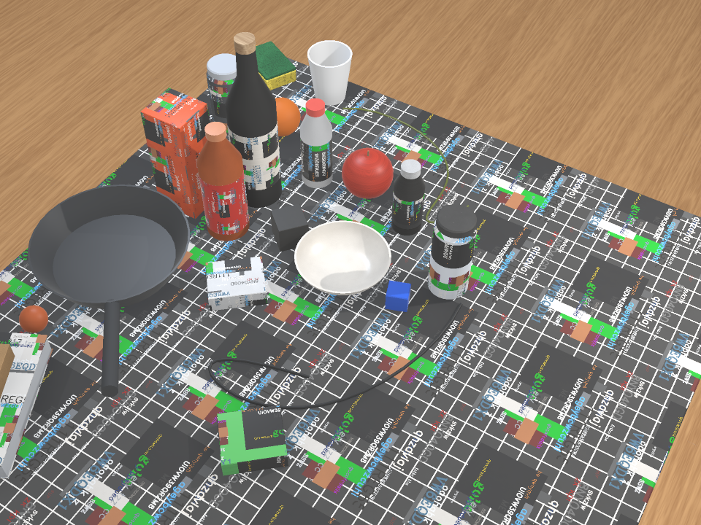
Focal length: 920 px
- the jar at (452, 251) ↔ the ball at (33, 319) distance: 0.60 m
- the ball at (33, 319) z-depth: 1.30 m
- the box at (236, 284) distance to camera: 1.35 m
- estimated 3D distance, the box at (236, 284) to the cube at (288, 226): 0.12 m
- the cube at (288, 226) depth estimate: 1.40 m
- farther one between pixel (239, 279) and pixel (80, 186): pixel (80, 186)
